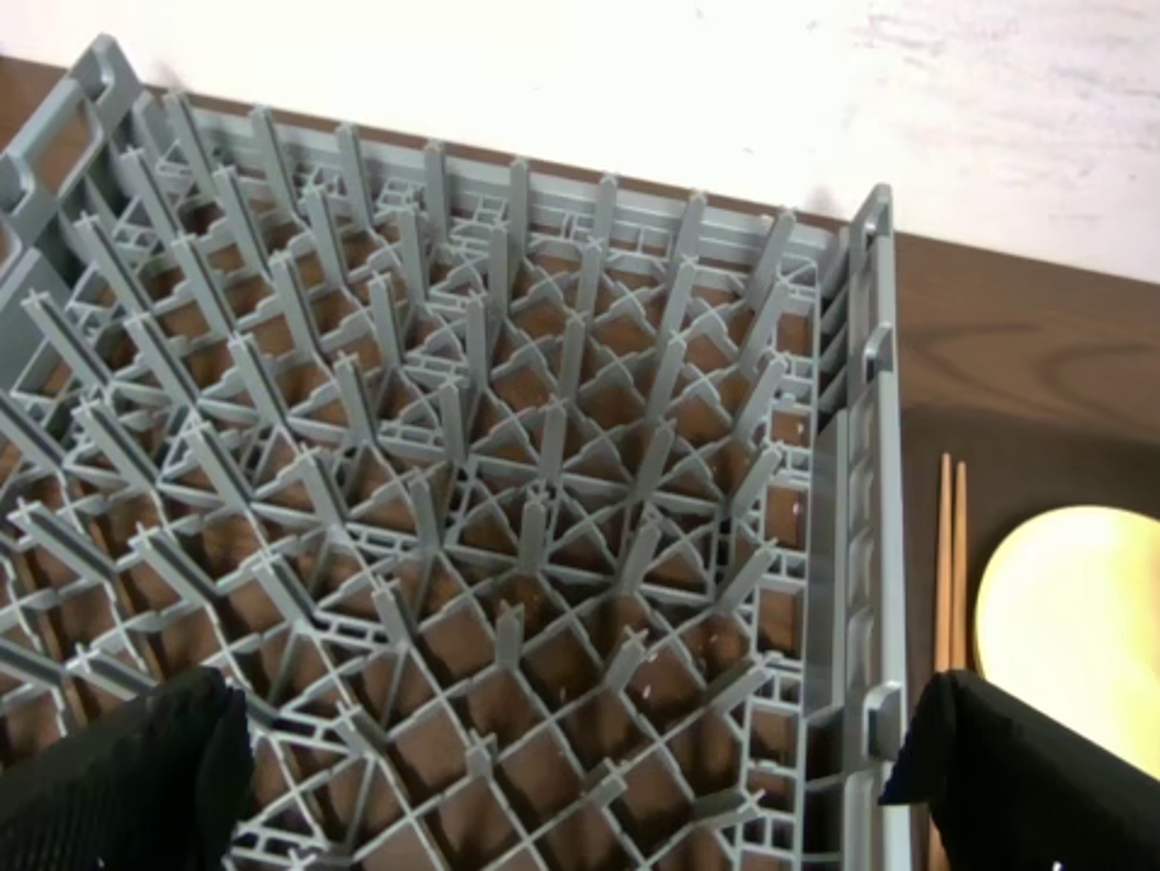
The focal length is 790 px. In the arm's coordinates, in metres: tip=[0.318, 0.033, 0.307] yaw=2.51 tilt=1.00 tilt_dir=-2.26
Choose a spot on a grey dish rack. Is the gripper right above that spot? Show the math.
Grey dish rack: at (387, 425)
Spot straight below the gripper: (502, 857)
Offset right in the image ≈ -0.078 m
Offset up in the image ≈ 0.218 m
Image right, in the arm's axes = (cos(yaw), sin(yaw)) = (cos(2.51), sin(2.51)) = (-0.807, 0.590)
Image up, in the arm's axes = (-sin(yaw), cos(yaw)) = (-0.590, -0.807)
Move = offset right × image right + offset up × image up = -0.078 × (-0.807, 0.590) + 0.218 × (-0.590, -0.807) = (-0.066, -0.222) m
Target = tip + move = (0.318, 0.033) + (-0.066, -0.222) = (0.252, -0.189) m
Distance to move = √((-0.066)² + (-0.222)²) = 0.232 m
Lined up (within 0.02 m)? 0.232 ≥ 0.02, so no
